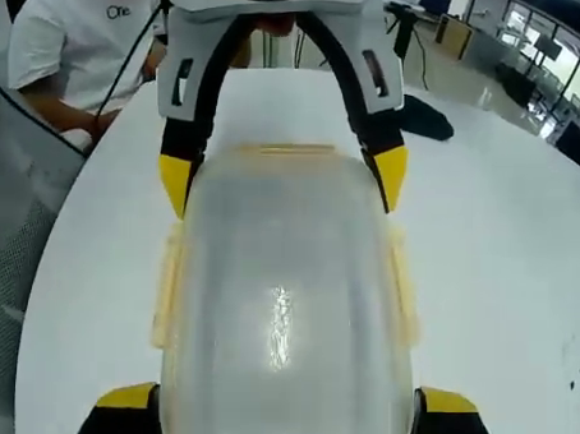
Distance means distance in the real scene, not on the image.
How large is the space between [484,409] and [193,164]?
11.13 inches

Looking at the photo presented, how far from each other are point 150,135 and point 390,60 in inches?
11.28

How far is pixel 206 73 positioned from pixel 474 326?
264 millimetres

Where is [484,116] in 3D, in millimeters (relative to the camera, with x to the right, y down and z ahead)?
(380, -216, 404)

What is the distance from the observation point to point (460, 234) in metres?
0.23

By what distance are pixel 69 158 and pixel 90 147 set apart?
0.917ft

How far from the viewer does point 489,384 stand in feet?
0.47

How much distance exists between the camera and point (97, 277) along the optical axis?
184 mm

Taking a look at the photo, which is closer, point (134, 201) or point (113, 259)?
point (113, 259)

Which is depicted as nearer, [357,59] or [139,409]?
[139,409]

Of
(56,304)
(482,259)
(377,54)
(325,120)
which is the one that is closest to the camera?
(377,54)

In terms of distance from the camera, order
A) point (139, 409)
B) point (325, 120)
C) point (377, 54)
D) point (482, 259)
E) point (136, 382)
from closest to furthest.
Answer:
1. point (139, 409)
2. point (377, 54)
3. point (136, 382)
4. point (482, 259)
5. point (325, 120)

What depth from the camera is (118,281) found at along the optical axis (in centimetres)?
18.4

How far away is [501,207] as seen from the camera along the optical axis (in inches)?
10.24

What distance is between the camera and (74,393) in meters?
0.12

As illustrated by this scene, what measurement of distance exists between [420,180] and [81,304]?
351 mm

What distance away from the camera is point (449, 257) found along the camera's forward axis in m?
0.21

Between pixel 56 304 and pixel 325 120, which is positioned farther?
pixel 325 120

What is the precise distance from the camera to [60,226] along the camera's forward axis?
8.40 inches

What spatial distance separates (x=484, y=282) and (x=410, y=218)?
0.10 meters

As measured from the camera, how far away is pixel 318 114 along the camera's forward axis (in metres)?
0.32

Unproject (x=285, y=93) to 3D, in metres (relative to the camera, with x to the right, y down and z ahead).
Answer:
(-0.005, -0.175, 0.352)

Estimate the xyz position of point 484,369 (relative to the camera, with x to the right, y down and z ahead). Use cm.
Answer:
(16.5, 11.8, 15.3)
